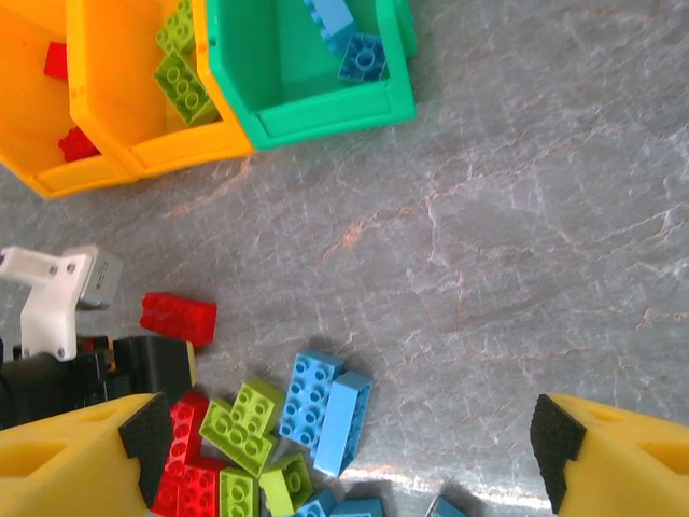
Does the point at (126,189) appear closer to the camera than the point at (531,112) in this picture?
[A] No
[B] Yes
A
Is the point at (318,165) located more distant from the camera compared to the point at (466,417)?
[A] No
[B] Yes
B
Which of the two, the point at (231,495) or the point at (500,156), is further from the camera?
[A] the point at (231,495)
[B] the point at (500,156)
A
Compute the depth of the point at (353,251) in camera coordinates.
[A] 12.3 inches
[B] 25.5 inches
A
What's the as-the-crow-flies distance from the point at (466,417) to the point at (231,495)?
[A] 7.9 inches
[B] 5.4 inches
A
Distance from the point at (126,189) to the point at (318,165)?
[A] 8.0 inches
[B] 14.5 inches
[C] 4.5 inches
A
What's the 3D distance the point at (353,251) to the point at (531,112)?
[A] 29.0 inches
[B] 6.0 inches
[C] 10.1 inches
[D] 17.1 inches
B
